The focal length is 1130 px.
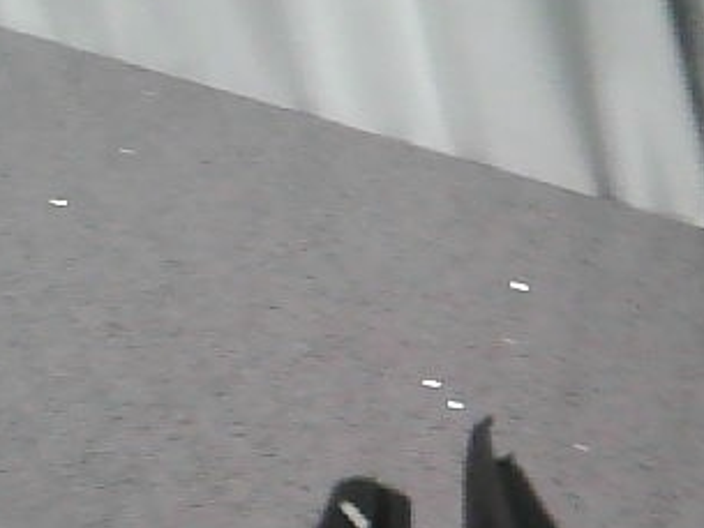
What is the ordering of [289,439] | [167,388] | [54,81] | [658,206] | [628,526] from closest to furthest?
[628,526] < [289,439] < [167,388] < [658,206] < [54,81]

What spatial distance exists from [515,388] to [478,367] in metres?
0.027

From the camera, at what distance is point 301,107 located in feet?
2.889

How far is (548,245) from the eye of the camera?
72.9 centimetres

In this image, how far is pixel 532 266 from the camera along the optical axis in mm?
716

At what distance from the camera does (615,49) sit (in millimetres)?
655

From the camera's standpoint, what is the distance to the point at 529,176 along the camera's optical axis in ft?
2.563

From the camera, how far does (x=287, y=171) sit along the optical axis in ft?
2.722

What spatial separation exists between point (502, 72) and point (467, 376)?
0.207 meters

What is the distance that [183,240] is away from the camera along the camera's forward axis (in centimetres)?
78.7

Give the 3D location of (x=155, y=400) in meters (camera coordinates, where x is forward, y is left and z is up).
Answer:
(0.677, 0.115, -0.080)

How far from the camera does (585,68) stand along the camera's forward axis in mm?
687

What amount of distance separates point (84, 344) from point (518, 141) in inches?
12.34

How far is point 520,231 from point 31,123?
0.421 metres

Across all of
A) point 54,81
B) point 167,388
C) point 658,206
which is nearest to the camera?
point 167,388

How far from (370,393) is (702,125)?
251mm

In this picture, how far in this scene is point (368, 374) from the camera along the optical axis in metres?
0.667

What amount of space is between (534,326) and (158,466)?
23.2 cm

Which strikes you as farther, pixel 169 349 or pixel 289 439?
pixel 169 349

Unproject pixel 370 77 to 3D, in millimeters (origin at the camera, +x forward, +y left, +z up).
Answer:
(813, -13, 134)

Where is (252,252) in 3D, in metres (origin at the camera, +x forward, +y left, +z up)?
(0.767, 0.067, 0.008)

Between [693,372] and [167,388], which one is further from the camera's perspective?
[167,388]

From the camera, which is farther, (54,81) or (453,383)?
(54,81)
